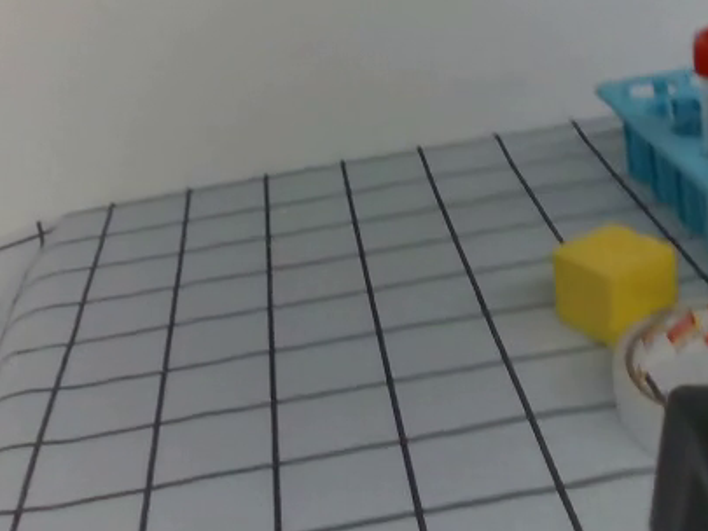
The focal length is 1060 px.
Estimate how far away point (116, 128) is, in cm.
69.8
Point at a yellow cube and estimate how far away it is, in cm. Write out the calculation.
Location: (614, 273)
Edges: (555, 284), (675, 284)
Apparent size = 675 - 555 = 120 px
Physical size ≈ 5.1 cm
Distance = focal length × physical size / apparent size = 1060 × 5.1 / 120 = 45.0 cm
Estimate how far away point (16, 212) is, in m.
0.718
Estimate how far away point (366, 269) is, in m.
0.570
